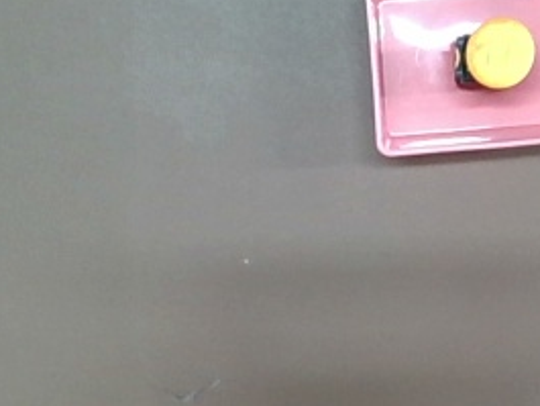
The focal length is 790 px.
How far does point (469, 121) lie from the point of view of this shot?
~0.540 m

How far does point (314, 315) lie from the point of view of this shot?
~0.565 m

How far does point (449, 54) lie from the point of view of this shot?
~0.537 m

